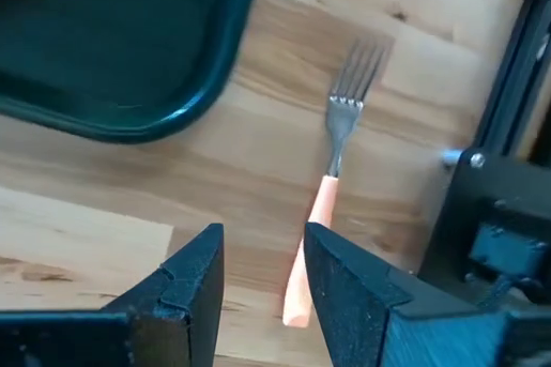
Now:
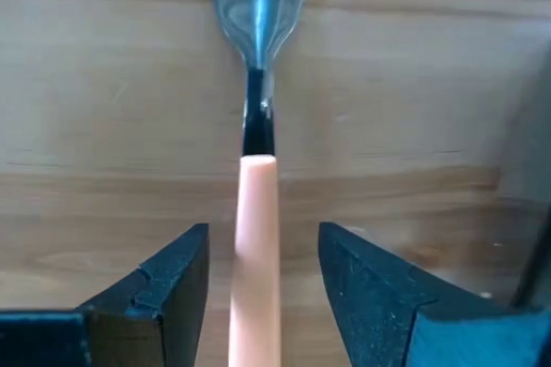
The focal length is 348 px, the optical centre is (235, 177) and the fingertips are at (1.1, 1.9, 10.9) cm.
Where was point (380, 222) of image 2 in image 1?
[370, 221]
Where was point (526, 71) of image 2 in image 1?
[430, 168]
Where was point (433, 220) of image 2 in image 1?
[392, 226]
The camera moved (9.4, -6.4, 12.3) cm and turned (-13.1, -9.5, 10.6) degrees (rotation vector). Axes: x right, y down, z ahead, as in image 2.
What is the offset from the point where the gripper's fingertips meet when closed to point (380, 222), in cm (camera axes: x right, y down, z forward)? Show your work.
Match in image 1: (370, 221)
Lens distortion: small
Without the rotation = (370, 221) rotated by (13.1, 9.5, -10.6) degrees = (441, 108)
Shift in y = 108 − 222 = -114 px
Pixels from centre = 108 − 177 = -69 px
Depth = (focal length × move down − pixels from centre × move ahead) / shift = (348 × (-6.4) − (-69) × 12.3) / (-114) = (-2227.2 − (-848.7)) / (-114) = -1378.5 / (-114) = 12.1 cm
Right of the camera = (x − centre x) × depth / focal length = (380 − 235) × 12.1 / 348 = 5.0 cm
Down from the camera = (y − centre y) × depth / focal length = (222 − 177) × 12.1 / 348 = 1.6 cm
From the fingertips = (right, down, depth) − fingertips = (5.0, 1.6, 12.1) − (1.1, 1.9, 10.9) = (3.9, -0.3, 1.2) cm
If I closed now, would that point be between the fingertips? maybe
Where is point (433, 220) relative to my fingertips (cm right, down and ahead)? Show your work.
Match in image 1: (392, 226)
Lens distortion: small
Without the rotation = (392, 226) rotated by (13.1, 9.5, -10.6) degrees = (468, 109)
Shift in y = 109 − 220 = -111 px
Pixels from centre = 109 − 177 = -68 px
Depth = (focal length × move down − pixels from centre × move ahead) / shift = (348 × (-6.4) − (-68) × 12.3) / (-111) = (-2227.2 − (-836.4)) / (-111) = -1390.8 / (-111) = 12.5 cm
Right of the camera = (x − centre x) × depth / focal length = (433 − 235) × 12.5 / 348 = 7.1 cm
Down from the camera = (y − centre y) × depth / focal length = (220 − 177) × 12.5 / 348 = 1.5 cm
From the fingertips = (right, down, depth) − fingertips = (7.1, 1.5, 12.5) − (1.1, 1.9, 10.9) = (6.0, -0.4, 1.6) cm
If I closed now, would that point be between the fingertips? no
